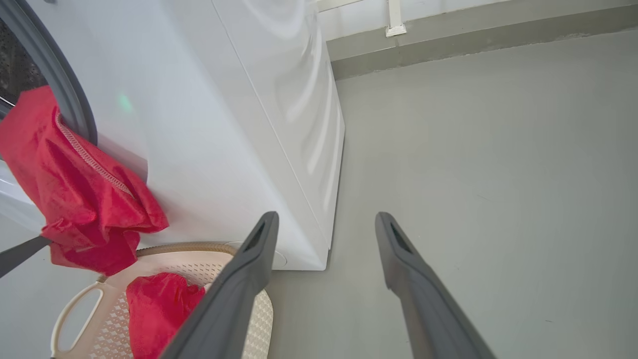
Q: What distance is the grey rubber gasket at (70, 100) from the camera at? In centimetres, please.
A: 22.8 centimetres.
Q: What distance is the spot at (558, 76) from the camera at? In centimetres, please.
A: 58.9 centimetres.
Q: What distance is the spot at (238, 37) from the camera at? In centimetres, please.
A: 21.2 centimetres.
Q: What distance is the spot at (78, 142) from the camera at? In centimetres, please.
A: 24.3 centimetres.
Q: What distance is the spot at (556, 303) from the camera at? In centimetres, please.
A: 30.4 centimetres.
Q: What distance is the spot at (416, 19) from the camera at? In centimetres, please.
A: 93.2 centimetres.
